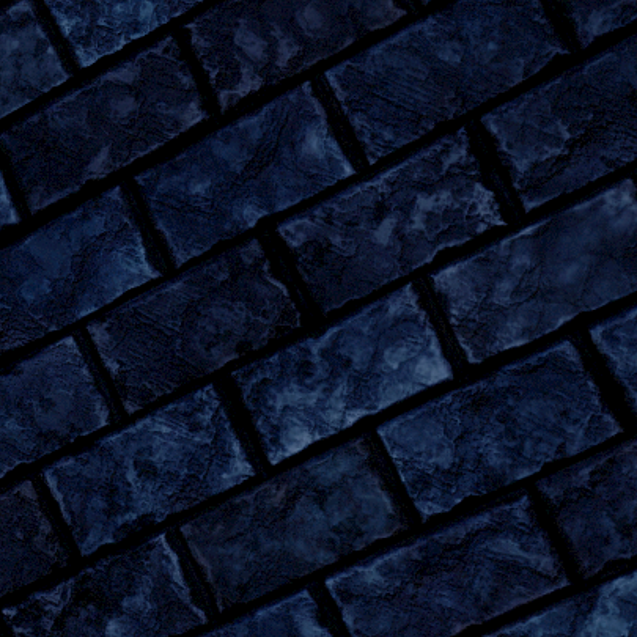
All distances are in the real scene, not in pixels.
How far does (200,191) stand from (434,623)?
2.67 feet

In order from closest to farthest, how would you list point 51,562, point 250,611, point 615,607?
point 615,607, point 250,611, point 51,562

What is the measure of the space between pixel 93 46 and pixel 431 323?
0.75 metres

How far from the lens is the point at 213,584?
874 millimetres

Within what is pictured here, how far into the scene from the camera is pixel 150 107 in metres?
0.91

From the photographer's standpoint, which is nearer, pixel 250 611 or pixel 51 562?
pixel 250 611

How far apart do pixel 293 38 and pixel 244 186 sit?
0.84ft

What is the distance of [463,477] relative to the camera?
79 centimetres

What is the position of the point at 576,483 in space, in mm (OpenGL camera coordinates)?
(411, -262, -748)

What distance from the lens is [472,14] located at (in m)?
0.79

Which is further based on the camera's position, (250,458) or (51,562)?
(51,562)

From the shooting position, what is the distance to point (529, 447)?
2.51 feet

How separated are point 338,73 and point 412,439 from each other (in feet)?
2.01

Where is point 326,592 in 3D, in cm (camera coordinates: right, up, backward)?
(2, -46, -83)

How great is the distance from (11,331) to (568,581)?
103 centimetres

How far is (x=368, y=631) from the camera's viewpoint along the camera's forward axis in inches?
32.1

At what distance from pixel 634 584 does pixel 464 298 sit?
0.52m

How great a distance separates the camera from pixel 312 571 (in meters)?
0.84

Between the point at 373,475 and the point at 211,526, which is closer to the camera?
the point at 373,475

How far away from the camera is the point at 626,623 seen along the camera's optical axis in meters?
0.73

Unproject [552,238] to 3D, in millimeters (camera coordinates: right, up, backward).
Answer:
(374, 127, -760)

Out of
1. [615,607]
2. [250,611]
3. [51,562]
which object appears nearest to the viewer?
[615,607]

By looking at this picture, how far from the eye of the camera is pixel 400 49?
2.68ft
